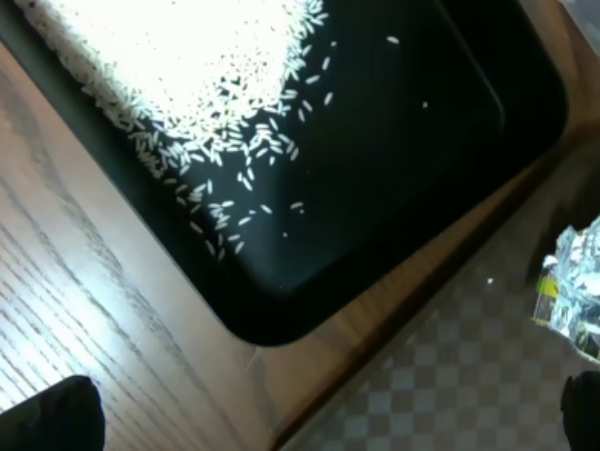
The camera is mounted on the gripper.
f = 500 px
**Question:** How much does the wrist need to advance for the fingertips to be even with the black tray at (342, 254)?
[A] 3.5 inches
[B] 5.8 inches
[C] 1.2 inches
[D] 2.1 inches
**Answer:** B

